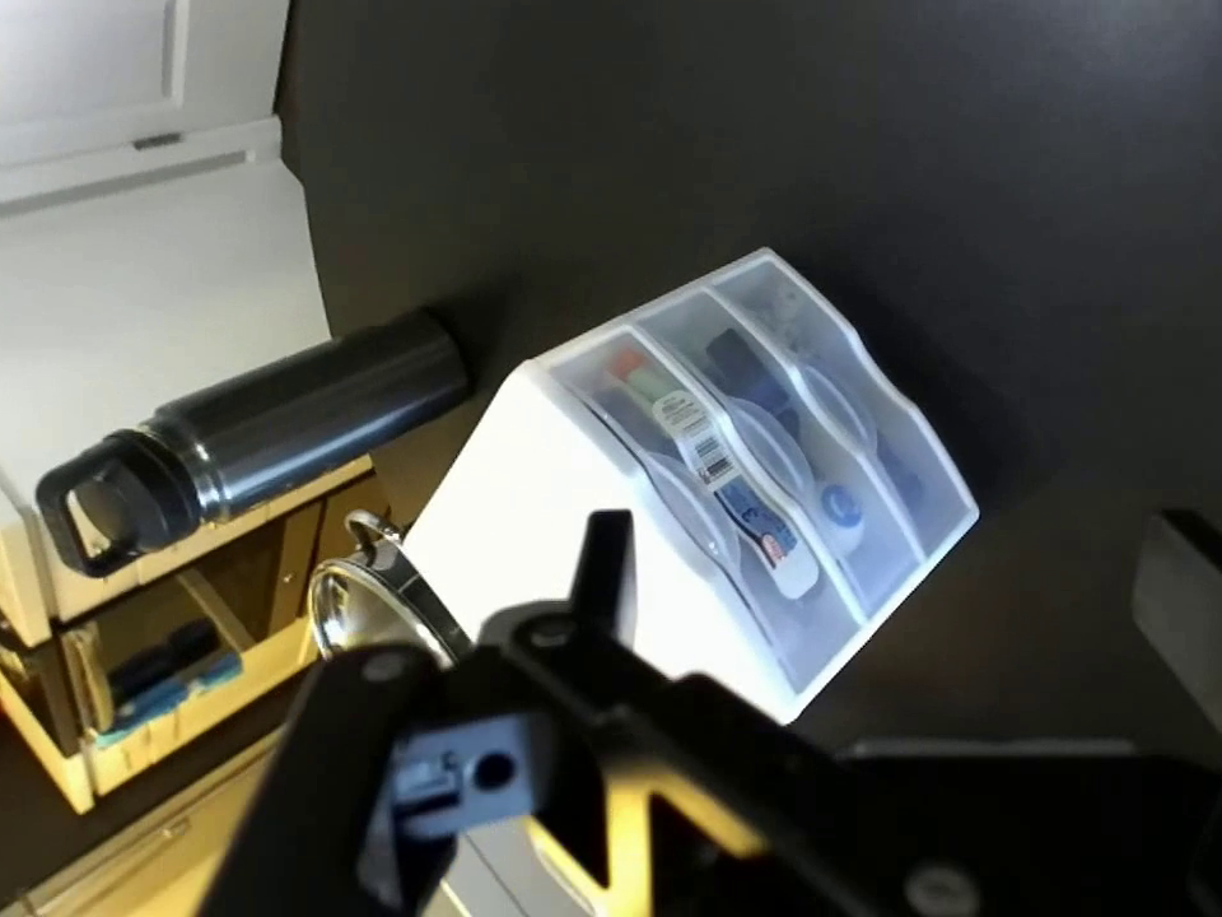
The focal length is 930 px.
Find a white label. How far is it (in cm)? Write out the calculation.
Pixel: (682, 418)
Edges: (667, 395), (725, 483)
Apparent span = sqrt((725 - 667)^2 + (483 - 395)^2) = 105 px
Actual span ≈ 4.5 cm
Depth = focal length * actual span / apparent span = 930 * 4.5 / 105 = 39.9 cm
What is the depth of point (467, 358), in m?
0.708
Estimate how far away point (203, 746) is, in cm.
311.6
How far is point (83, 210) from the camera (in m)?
1.909
